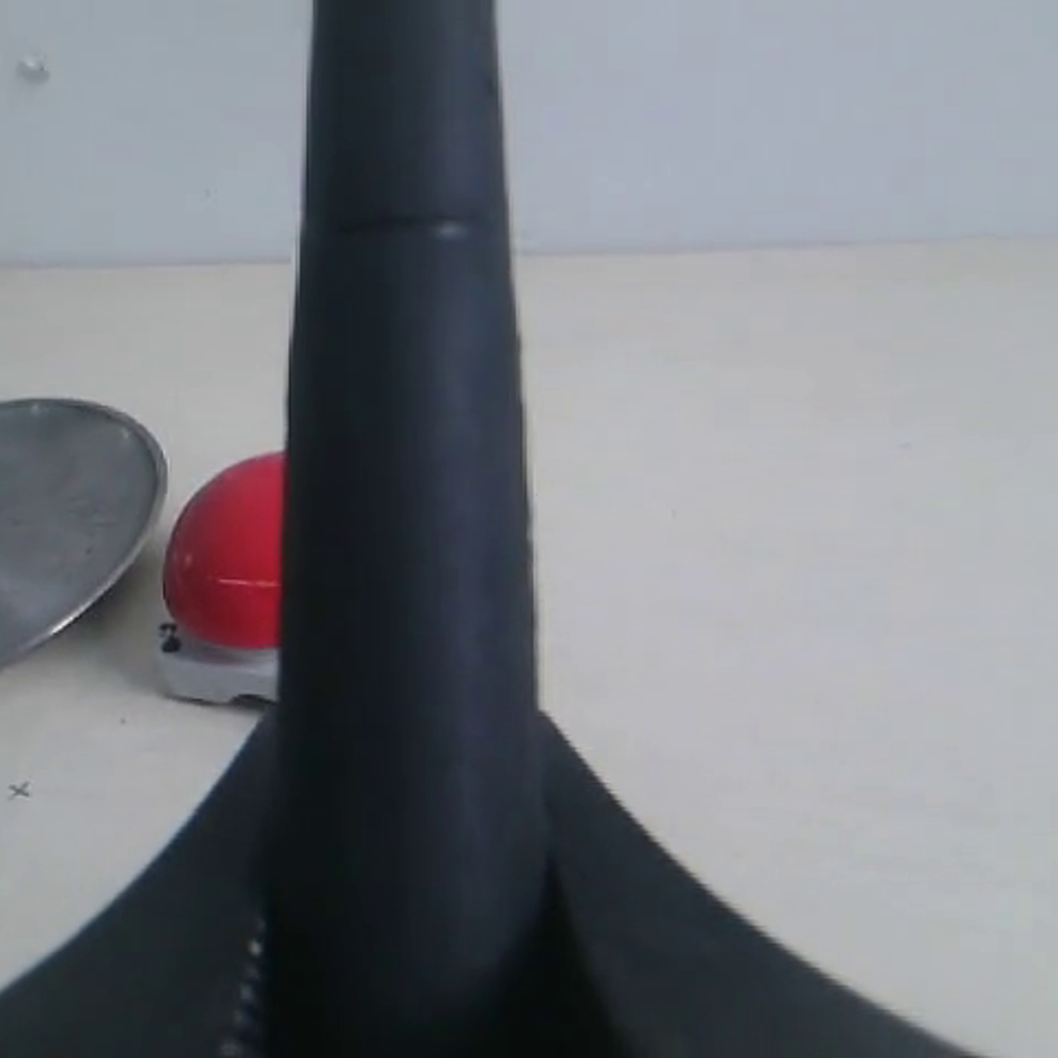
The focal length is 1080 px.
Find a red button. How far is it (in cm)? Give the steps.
Position in the image: (223, 552)
Edges: (220, 643), (225, 469)
Apparent size = √((225 − 220)² + (643 − 469)²) = 174 px
True size ≈ 6.2 cm
Depth = focal length × true size / apparent size = 1080 × 6.2 / 174 = 38.5 cm
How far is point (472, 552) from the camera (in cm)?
7.9
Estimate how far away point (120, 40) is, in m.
0.59
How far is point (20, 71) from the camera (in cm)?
61.7
